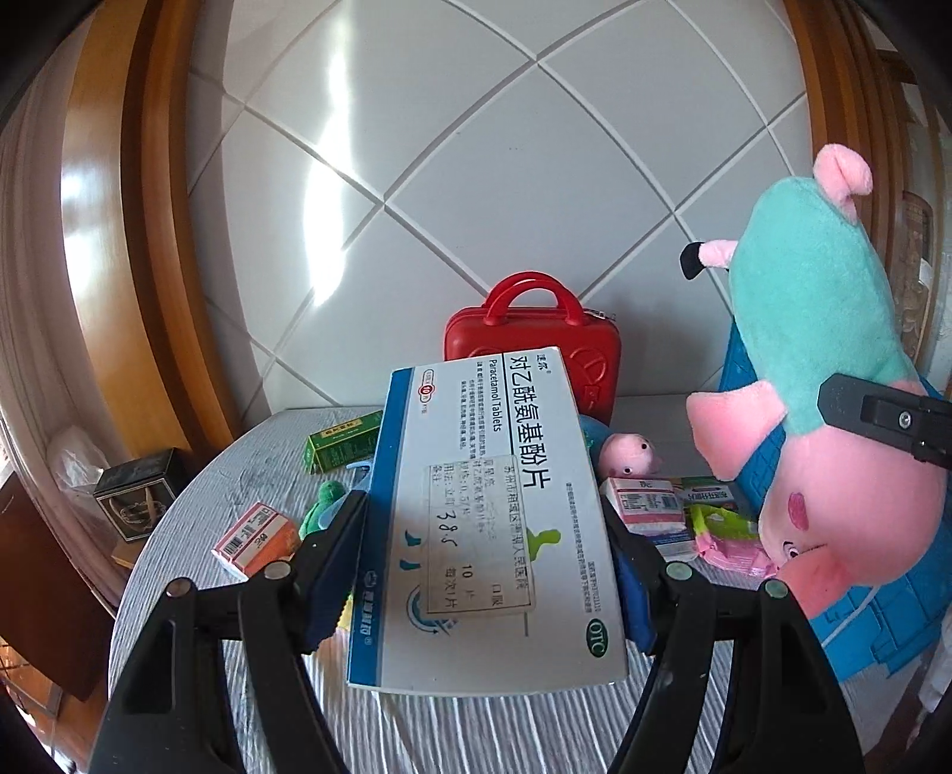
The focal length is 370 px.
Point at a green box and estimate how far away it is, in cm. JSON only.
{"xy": [343, 444], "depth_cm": 60.6}
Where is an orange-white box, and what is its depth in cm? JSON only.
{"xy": [256, 539], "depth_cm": 40.6}
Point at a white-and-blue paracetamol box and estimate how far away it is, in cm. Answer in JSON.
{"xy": [482, 512], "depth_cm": 9.7}
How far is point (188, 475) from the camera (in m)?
0.695
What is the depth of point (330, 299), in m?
0.680
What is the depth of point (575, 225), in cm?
62.7
